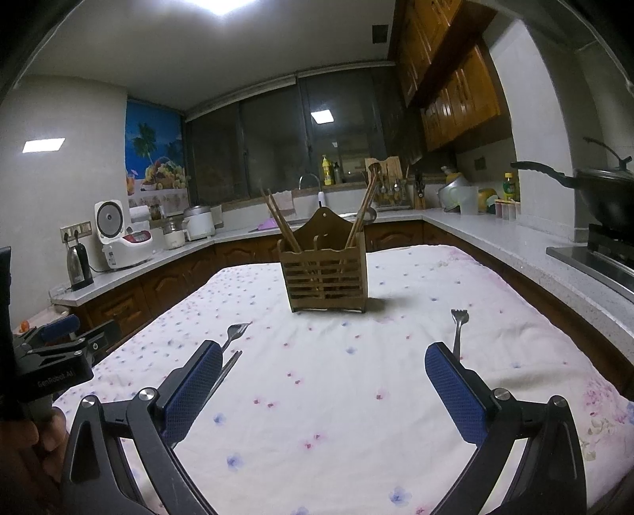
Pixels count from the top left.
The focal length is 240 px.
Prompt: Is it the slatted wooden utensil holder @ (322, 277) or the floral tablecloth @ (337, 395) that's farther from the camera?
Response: slatted wooden utensil holder

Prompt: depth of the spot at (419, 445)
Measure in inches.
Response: 6.3

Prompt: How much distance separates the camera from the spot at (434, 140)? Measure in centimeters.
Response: 153.0

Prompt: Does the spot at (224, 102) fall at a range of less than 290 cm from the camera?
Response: Yes.

